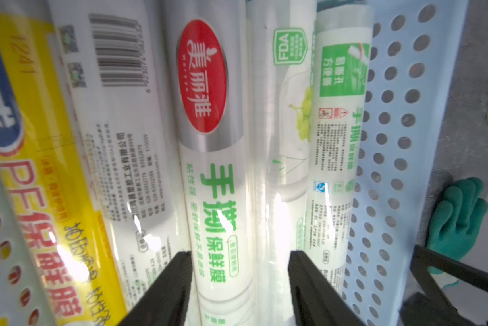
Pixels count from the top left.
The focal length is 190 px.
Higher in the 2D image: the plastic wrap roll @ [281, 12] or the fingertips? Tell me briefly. The plastic wrap roll @ [281, 12] is higher in the 2D image.
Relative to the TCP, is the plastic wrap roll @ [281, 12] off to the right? Yes.
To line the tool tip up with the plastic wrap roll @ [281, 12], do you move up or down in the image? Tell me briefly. Direction: up.
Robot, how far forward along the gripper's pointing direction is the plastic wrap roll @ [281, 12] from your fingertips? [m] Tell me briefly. About 0.066 m along the axis.
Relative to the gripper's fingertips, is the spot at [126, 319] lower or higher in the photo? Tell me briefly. In the photo, the spot at [126, 319] appears lower than the gripper's fingertips.
